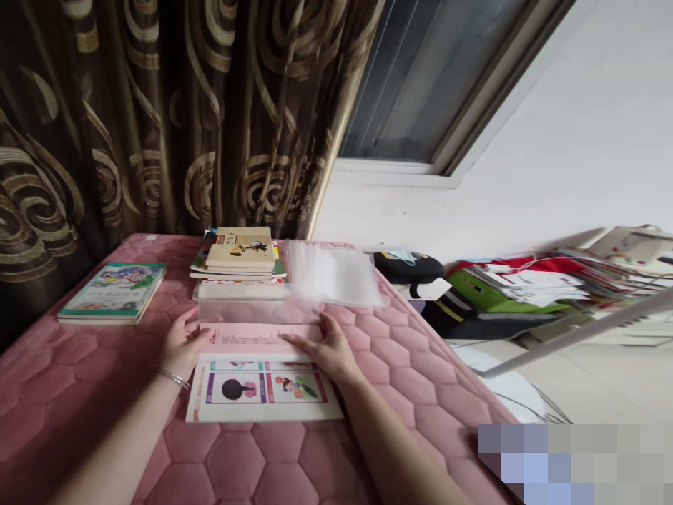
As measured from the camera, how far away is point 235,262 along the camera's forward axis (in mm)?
443

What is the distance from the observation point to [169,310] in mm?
389

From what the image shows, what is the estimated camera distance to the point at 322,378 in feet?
1.227

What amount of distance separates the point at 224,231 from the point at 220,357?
395 mm

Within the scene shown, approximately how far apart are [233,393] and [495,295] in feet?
4.463

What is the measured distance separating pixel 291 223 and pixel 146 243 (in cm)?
50.2

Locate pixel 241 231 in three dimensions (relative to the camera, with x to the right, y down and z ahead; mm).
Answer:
(-246, -78, 568)

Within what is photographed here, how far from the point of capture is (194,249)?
603mm

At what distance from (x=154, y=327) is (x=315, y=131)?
721mm

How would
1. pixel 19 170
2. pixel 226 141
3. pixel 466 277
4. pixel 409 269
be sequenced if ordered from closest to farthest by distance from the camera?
pixel 19 170 < pixel 226 141 < pixel 409 269 < pixel 466 277

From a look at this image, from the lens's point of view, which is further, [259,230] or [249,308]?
[259,230]

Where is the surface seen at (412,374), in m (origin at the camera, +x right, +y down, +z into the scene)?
(0.116, 0.273, 0.453)

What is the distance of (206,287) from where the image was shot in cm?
44.6

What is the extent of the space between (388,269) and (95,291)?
3.307 ft

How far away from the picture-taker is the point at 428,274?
116.1 cm

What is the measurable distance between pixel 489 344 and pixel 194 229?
1.576 meters

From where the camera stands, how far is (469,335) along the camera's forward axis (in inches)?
58.13

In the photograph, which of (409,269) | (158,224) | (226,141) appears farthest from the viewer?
(409,269)

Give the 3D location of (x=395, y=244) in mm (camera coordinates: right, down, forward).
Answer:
(248, -47, 1244)

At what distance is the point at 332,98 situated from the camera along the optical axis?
0.558 meters

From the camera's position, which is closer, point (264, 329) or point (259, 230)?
point (264, 329)

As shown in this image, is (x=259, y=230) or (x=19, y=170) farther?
(x=259, y=230)

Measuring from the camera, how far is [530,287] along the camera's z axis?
1.406m
